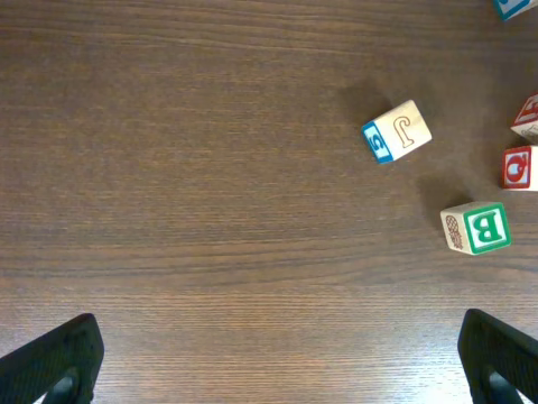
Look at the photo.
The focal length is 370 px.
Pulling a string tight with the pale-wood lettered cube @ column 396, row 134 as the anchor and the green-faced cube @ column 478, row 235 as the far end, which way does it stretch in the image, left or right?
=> right
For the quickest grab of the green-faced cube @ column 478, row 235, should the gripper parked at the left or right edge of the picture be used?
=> right
